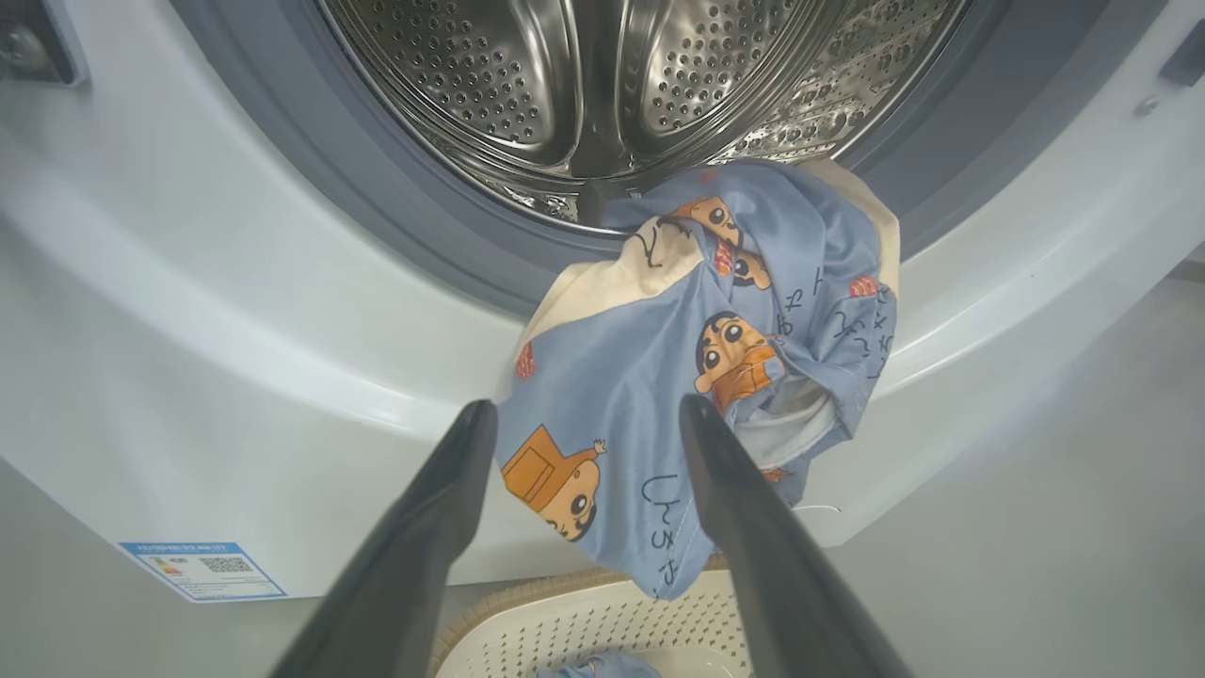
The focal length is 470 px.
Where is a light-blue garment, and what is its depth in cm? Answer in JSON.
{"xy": [776, 347], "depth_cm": 19.3}
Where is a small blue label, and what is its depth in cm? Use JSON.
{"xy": [211, 571], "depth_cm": 28.1}
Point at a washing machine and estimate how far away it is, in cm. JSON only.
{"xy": [312, 175], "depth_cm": 15.0}
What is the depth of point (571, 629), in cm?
32.3
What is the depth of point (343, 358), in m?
0.203
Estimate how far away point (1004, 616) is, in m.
0.455
